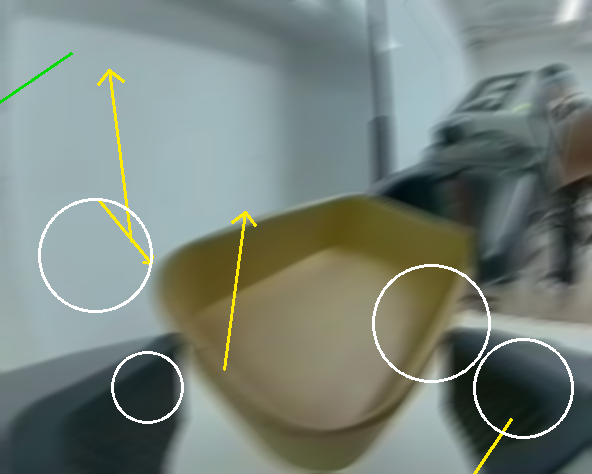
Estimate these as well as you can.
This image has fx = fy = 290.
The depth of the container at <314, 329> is 121 millimeters.
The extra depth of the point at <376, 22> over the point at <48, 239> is 244 millimeters.
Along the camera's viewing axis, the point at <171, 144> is 610 millimeters out.
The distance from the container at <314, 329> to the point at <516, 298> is 2413 millimeters.
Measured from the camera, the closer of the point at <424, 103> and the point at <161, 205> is the point at <161, 205>.
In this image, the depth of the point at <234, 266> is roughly 125 millimeters.
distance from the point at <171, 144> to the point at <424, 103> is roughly 978 millimeters
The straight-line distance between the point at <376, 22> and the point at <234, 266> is 887 millimeters.
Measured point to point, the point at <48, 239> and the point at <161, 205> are 239 millimeters apart.
